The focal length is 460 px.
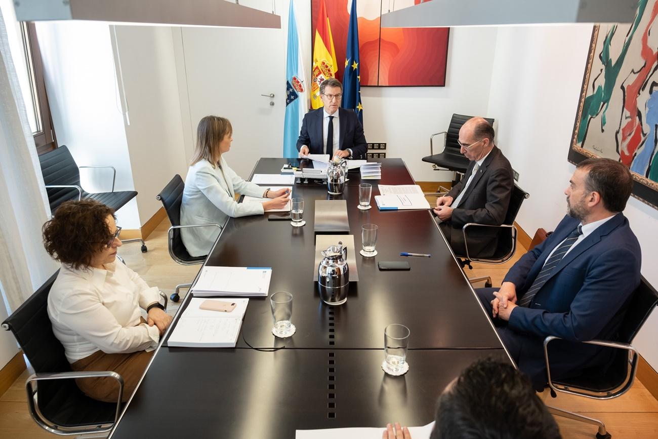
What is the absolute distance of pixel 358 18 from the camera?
5074mm

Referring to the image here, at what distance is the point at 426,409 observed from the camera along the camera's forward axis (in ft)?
4.31

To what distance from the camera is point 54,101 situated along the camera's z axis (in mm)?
3889

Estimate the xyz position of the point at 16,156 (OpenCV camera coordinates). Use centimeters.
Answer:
(-172, -35, 252)

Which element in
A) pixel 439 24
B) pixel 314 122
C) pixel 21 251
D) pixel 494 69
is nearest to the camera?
pixel 439 24

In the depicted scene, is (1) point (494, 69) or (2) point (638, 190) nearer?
(2) point (638, 190)

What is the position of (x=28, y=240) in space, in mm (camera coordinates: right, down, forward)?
(-1736, 123, 2639)

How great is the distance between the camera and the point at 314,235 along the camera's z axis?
2.43 m

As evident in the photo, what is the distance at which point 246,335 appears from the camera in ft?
5.35

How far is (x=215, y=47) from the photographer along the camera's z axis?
5.18 meters

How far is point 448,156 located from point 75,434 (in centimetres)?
453

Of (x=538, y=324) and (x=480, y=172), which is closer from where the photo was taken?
(x=538, y=324)

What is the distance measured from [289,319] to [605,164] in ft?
4.76

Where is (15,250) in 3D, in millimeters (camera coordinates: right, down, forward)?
(-1706, 168, 2488)

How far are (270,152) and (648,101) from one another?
393 centimetres

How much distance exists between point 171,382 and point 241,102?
4.44 metres

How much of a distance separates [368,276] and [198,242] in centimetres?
148

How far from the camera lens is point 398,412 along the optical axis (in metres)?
1.30

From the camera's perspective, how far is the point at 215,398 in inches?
52.9

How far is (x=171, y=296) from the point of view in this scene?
3.35 meters

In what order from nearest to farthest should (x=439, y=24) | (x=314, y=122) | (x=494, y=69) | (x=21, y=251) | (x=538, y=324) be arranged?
(x=439, y=24), (x=538, y=324), (x=21, y=251), (x=314, y=122), (x=494, y=69)

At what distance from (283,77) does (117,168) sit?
2168mm
